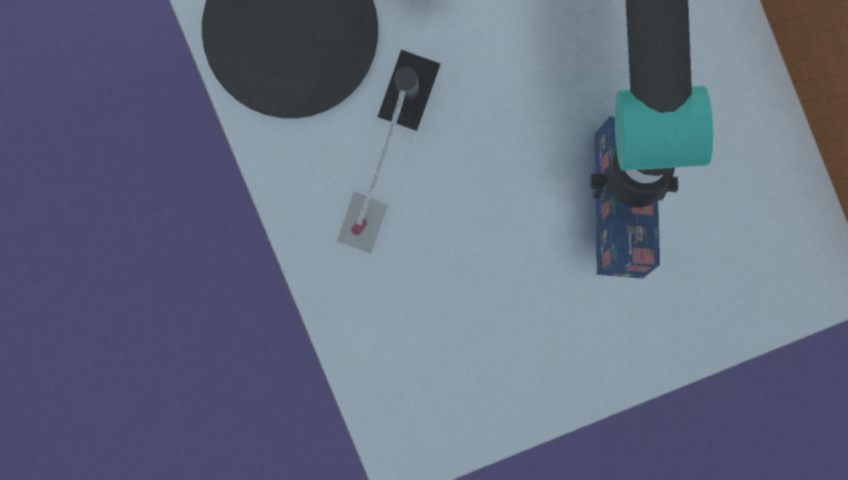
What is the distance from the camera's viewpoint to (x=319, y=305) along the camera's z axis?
95.61 inches

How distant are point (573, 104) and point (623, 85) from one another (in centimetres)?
8.1

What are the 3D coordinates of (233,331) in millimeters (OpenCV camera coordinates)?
(-373, 179, 3113)

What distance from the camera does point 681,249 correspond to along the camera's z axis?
2.42 meters

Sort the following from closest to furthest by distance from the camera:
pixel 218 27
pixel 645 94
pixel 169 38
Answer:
pixel 645 94 → pixel 218 27 → pixel 169 38

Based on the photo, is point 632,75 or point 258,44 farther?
point 258,44

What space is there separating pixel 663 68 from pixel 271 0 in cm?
71.0

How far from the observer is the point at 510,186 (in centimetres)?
241.8

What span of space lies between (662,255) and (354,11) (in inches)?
23.46

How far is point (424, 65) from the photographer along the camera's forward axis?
94.17 inches

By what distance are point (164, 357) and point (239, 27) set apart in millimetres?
933

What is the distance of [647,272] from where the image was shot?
2.23 m

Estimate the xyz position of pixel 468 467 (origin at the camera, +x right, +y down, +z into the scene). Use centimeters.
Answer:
(6.8, 35.0, 244.3)

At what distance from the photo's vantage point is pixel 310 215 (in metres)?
2.42

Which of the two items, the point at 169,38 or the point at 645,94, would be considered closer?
the point at 645,94

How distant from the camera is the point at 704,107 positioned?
1.96 metres

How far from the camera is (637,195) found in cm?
212.5

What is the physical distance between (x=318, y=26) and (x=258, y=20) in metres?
0.09

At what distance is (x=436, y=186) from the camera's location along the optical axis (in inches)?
95.19

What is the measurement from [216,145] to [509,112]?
0.86m

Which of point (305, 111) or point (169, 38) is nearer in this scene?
point (305, 111)

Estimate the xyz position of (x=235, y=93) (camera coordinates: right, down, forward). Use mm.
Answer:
(-284, -220, 2392)

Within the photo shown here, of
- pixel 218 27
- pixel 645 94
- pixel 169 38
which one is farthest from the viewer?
pixel 169 38
